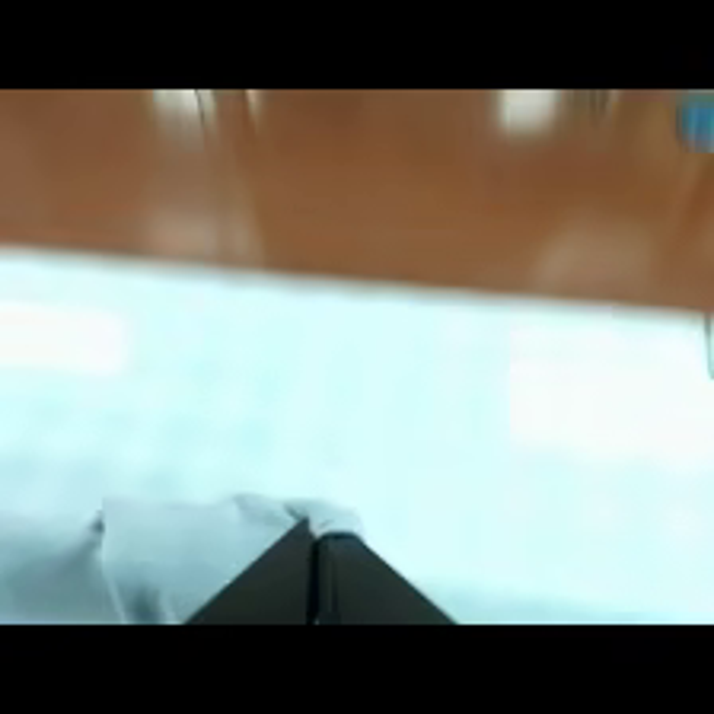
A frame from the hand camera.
The spot at pixel <224, 597> — depth? Tell me briefly.
About 14.2 cm from the camera.
Distance from the spot at pixel <285, 581> to the spot at pixel <377, 581>? Tell me briefly.
I'd say 1.9 cm.
So how far away from us is the spot at pixel <377, 581> in this picture? Tell me briefly.
Close to 15.1 cm.
What's the spatial distance between the spot at pixel <400, 604> and the spot at pixel <288, 565>? Tell me briefly.
Somewhere around 3.0 cm.
Is the spot at pixel <285, 581> less than 30 cm from the camera?
Yes.
What's the distance to the spot at pixel <393, 584> from the camera position? Tell me briefly.
About 15.0 cm from the camera.
Estimate how far from the lens the spot at pixel <288, 565> is. Tell me briefly.
I'd estimate 15.9 cm.
How much distance separates the camera from the spot at pixel <400, 604>? Tell me briefly.
Roughly 13.9 cm from the viewpoint.
